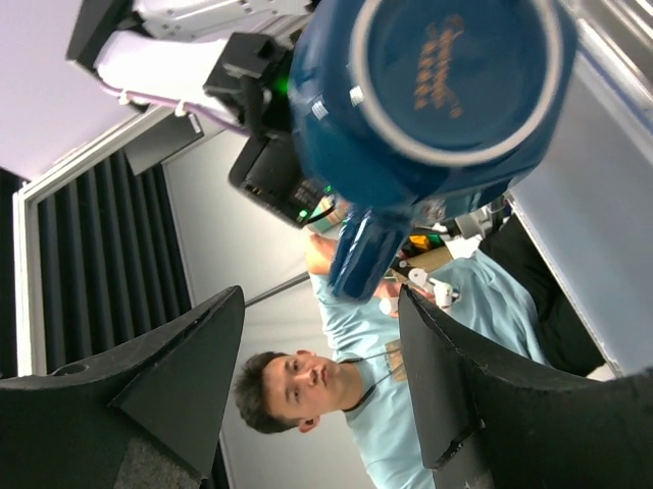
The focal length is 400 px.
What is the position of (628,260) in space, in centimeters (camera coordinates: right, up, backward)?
(28.9, -1.7, -39.1)

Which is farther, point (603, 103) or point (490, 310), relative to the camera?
point (490, 310)

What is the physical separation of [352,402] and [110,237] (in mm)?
2346

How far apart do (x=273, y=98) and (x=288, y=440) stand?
2693 millimetres

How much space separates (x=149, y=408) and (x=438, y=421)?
6.0 centimetres

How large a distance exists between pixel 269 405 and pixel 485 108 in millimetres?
906

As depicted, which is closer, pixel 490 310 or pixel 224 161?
pixel 490 310

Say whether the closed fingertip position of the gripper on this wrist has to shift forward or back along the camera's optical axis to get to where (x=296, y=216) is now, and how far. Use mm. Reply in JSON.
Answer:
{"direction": "forward", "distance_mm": 139}

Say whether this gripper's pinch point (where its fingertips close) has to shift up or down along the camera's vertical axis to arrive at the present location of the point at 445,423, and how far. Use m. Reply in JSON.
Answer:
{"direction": "down", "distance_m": 0.019}

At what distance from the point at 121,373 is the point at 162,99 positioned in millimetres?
405

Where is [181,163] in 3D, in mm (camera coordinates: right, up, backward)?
(-1292, 667, -3355)

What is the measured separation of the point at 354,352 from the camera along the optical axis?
108.1 centimetres

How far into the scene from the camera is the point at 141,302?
104.23 inches

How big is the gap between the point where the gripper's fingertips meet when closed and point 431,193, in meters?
0.069

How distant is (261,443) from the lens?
267.1 centimetres

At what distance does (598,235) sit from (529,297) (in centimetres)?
48.7

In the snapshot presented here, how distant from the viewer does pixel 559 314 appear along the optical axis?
0.814m

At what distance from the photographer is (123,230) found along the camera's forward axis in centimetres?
283.7

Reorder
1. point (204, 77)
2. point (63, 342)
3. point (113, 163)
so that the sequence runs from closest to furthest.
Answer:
1. point (204, 77)
2. point (63, 342)
3. point (113, 163)

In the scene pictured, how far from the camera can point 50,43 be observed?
0.640 metres

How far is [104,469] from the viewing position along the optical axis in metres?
0.064

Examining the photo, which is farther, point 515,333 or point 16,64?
point 515,333

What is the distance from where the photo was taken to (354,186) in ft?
0.339

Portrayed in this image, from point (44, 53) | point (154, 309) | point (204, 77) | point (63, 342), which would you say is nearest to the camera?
point (204, 77)

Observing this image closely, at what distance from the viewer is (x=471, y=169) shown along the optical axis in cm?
9.0

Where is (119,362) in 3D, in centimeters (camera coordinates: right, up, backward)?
(-4.1, -2.3, -7.7)

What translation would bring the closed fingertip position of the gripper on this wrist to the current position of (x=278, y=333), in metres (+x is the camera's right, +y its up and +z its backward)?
(-0.388, -0.614, -2.632)
